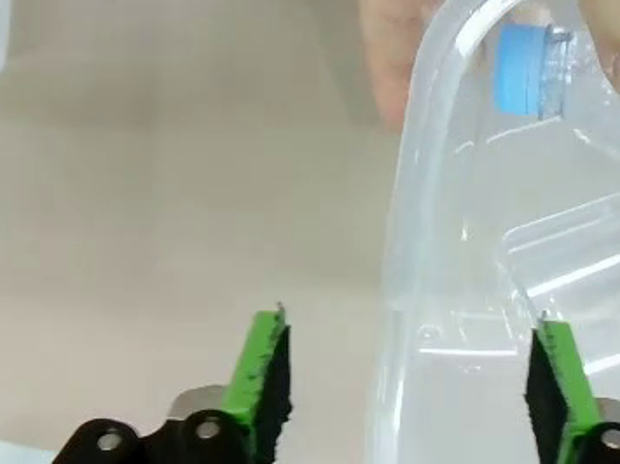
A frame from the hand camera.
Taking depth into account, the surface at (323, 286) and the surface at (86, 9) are 20 cm apart.
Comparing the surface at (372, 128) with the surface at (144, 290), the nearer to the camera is the surface at (372, 128).
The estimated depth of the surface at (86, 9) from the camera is 29 cm.
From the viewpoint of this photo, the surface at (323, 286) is 37 cm away.
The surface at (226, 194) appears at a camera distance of 34 cm.
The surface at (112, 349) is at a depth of 39 cm.
